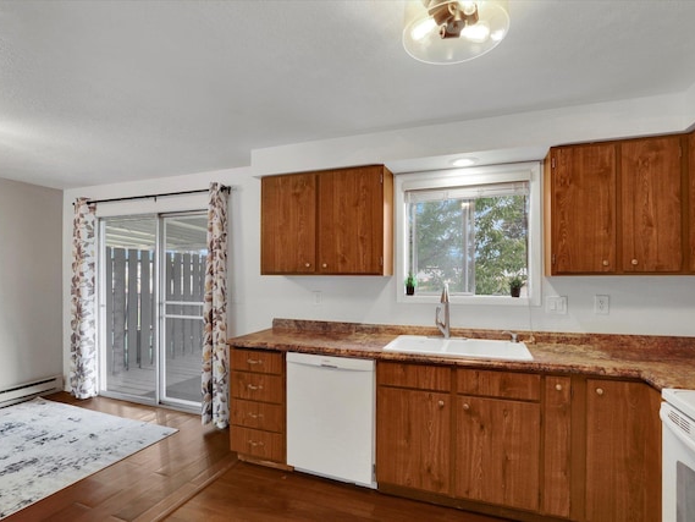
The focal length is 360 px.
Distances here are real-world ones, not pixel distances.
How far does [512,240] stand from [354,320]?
1.37 m

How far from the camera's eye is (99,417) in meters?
3.42

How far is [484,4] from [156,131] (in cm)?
230

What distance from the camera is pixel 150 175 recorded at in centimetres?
374

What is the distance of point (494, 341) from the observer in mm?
2568

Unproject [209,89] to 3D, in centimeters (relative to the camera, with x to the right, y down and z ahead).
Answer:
(-78, -96, 199)

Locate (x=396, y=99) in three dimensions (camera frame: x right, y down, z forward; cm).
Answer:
(29, -96, 214)

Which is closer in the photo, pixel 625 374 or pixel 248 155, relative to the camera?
pixel 625 374

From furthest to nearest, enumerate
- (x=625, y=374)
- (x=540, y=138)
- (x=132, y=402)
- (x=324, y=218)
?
(x=132, y=402)
(x=324, y=218)
(x=540, y=138)
(x=625, y=374)

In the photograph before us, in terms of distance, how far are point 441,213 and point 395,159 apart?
2.01ft

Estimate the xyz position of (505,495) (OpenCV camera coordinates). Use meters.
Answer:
(0.88, 1.32, 2.05)

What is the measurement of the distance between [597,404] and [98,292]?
4863mm

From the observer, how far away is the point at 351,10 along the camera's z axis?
54.7 inches

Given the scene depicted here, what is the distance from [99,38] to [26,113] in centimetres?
121

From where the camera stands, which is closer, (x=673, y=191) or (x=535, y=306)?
(x=673, y=191)

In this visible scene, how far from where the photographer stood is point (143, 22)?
1.42 metres

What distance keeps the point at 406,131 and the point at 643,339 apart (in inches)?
81.4

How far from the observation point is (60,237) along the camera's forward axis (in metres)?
4.29

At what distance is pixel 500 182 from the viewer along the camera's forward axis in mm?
2671

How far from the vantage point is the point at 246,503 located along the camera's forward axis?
2.21m

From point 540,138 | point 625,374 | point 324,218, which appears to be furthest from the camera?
point 324,218

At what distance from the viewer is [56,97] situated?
6.66ft

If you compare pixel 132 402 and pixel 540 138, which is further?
pixel 132 402
